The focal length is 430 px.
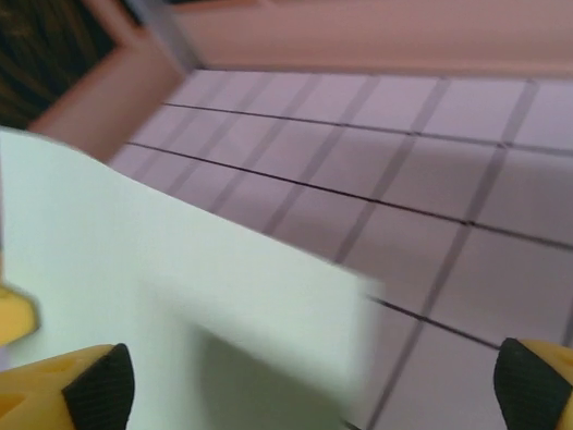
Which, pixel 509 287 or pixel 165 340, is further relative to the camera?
pixel 509 287

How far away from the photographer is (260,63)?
2.464ft

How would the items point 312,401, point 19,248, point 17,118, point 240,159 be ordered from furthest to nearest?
1. point 17,118
2. point 240,159
3. point 19,248
4. point 312,401

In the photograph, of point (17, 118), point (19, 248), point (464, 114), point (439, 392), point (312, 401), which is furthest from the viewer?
point (17, 118)

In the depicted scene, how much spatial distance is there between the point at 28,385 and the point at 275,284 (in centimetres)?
4.9

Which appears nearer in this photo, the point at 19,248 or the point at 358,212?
the point at 19,248

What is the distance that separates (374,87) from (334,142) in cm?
10.3

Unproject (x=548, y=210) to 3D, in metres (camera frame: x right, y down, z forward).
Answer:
(0.225, -0.004, 0.358)

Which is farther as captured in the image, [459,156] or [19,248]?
[459,156]

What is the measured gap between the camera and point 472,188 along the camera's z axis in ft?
1.32

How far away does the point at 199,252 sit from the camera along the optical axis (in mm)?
114

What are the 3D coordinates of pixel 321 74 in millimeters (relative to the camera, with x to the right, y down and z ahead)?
(53, -210, 638)

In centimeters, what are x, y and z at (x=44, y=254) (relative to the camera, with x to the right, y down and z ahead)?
(-10.1, 1.6, 18.3)

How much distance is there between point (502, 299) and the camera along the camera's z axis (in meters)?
0.33

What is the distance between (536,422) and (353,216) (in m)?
0.37

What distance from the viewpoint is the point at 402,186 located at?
1.452 feet

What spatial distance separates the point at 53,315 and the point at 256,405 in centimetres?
12.1

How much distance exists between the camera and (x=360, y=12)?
1.830 ft

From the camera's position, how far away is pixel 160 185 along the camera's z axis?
0.64 metres

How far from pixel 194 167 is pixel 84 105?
0.905 ft

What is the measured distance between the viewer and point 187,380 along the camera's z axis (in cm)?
12.3

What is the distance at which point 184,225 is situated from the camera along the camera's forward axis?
117 millimetres

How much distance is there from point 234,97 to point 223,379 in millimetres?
642
